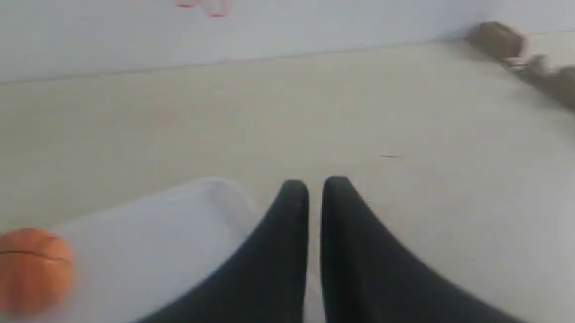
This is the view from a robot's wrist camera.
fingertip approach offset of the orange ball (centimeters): 18.0
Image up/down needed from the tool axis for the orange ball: down
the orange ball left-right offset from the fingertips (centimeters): left 19.8
